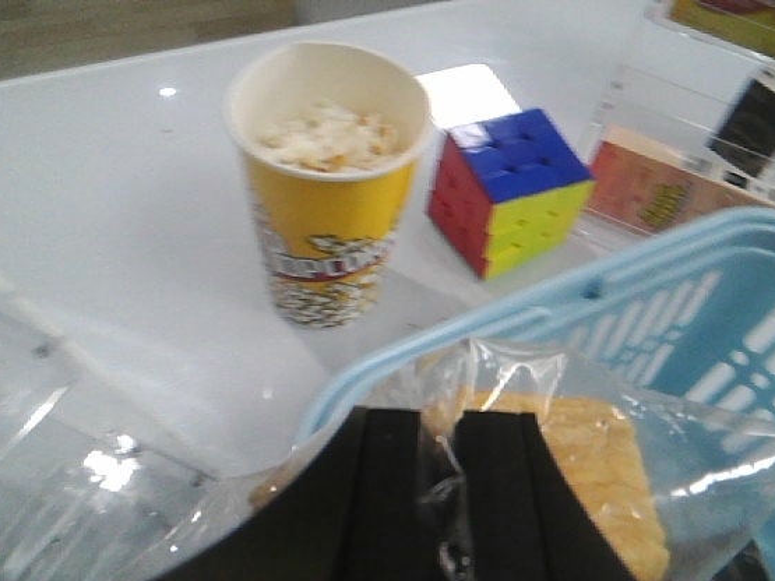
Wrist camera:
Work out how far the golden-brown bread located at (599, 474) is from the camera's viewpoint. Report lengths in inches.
5.6in.
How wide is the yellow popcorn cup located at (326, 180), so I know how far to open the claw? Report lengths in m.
0.103m wide.
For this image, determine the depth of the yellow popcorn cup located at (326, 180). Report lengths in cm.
It's about 36.8cm away.
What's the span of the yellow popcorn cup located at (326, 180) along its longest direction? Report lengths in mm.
That's around 183mm.
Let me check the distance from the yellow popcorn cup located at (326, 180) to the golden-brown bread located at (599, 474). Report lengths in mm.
approx 266mm
